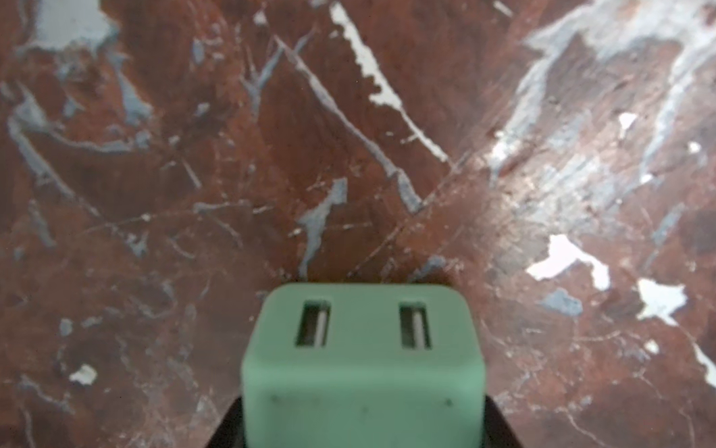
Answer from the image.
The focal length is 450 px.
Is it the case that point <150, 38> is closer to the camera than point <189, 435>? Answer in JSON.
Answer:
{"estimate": true}
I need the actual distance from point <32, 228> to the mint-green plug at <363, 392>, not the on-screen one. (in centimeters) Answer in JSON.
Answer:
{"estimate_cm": 7.3}
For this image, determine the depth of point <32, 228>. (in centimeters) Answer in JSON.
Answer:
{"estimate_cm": 9.4}
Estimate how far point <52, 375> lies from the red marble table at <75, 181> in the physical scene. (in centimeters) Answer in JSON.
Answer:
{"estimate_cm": 4.8}
